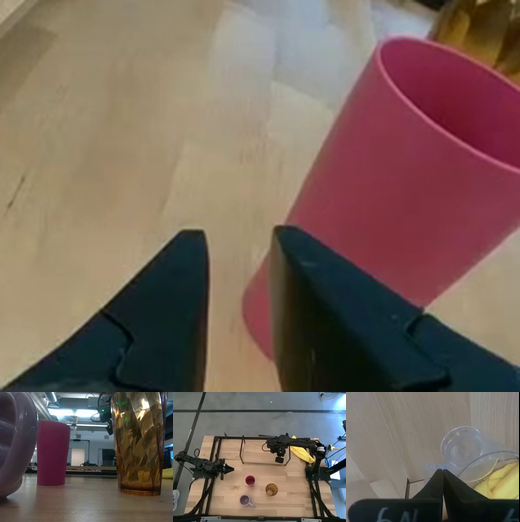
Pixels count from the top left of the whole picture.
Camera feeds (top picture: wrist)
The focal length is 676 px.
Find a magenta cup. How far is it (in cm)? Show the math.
Pixel: (444, 201)
Edges: (341, 113), (515, 228)
Apparent size = sqrt((515 - 341)^2 + (228 - 113)^2) = 209 px
Real size ≈ 6.7 cm
Distance = focal length * real size / apparent size = 676 * 6.7 / 209 = 21.7 cm
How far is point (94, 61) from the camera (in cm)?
42.1
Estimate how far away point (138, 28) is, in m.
0.474
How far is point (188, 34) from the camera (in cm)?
49.1
